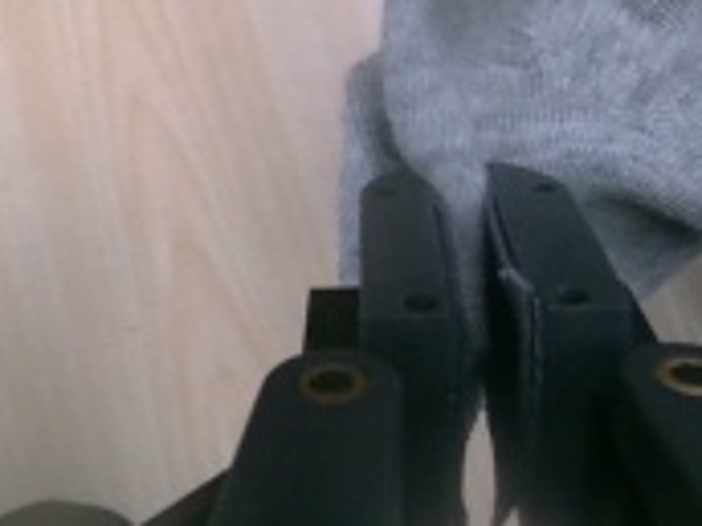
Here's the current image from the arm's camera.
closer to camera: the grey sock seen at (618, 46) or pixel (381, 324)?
Pixel (381, 324) is closer.

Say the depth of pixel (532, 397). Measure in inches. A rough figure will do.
Depth: 3 inches.

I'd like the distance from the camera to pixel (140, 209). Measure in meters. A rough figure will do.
The camera is 0.25 meters from pixel (140, 209).

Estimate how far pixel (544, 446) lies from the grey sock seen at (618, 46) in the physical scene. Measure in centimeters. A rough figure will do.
approx 9 centimeters

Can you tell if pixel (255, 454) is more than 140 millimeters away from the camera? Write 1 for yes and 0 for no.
0

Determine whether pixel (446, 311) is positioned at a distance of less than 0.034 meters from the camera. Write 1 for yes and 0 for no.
0

